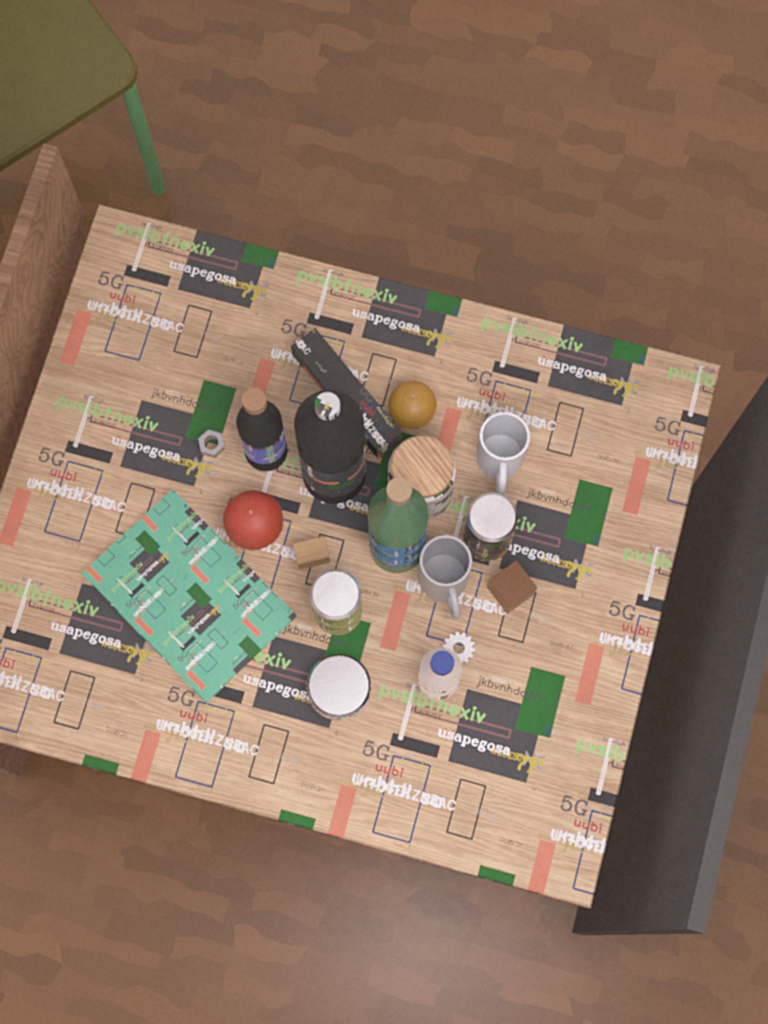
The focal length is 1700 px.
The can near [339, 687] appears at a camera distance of 2.23 metres.
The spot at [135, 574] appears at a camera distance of 2.30 metres.
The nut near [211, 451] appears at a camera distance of 2.33 metres.
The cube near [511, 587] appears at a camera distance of 2.26 metres.
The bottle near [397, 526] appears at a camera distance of 2.10 metres.
